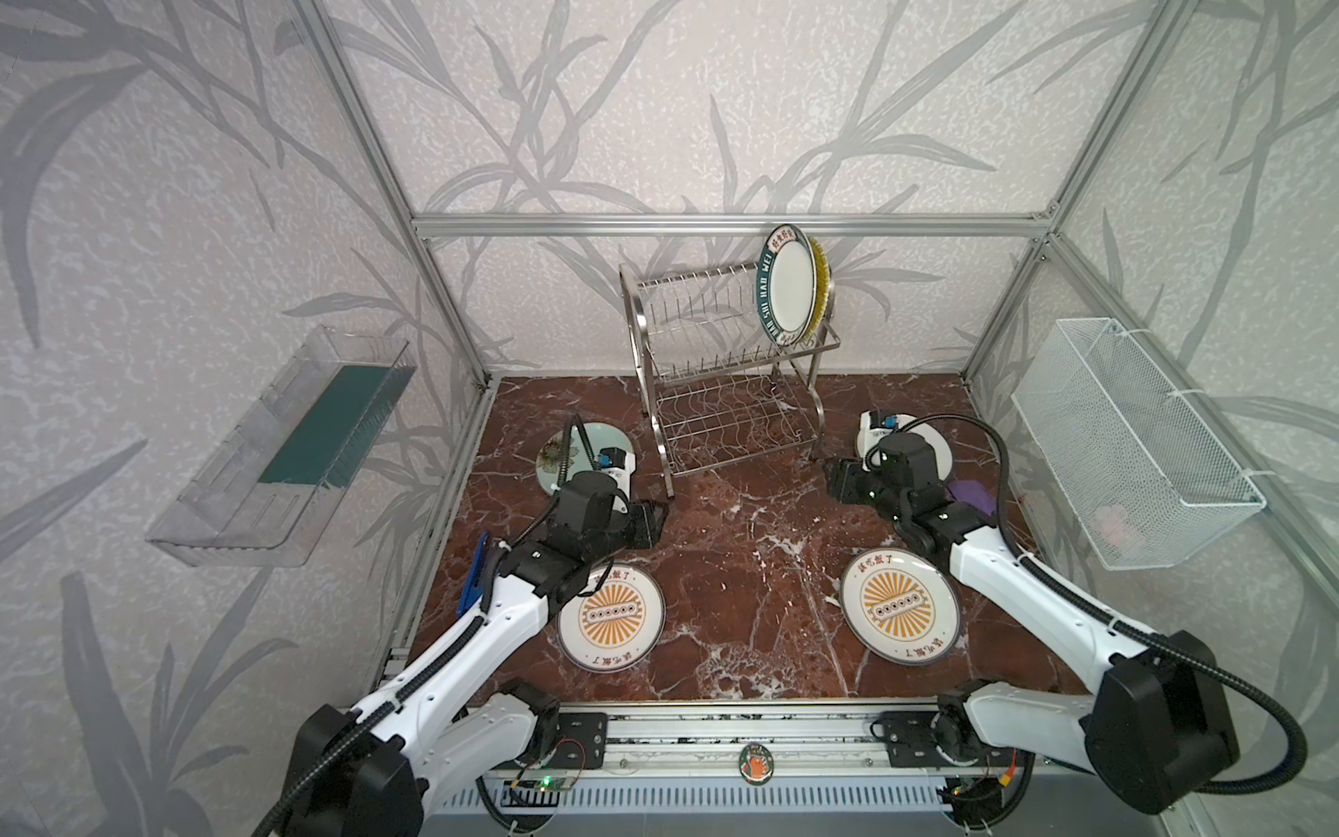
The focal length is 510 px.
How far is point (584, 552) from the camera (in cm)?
63.1
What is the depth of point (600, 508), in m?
0.625
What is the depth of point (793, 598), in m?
0.894
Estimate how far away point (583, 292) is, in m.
1.110
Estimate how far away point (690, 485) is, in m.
1.042
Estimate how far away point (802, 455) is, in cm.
109.2
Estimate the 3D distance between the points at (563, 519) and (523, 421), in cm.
60.8
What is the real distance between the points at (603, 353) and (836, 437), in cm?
58.1
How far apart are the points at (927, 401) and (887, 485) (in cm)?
60.7
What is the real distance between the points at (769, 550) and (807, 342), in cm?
38.6
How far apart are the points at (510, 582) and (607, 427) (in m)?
0.590
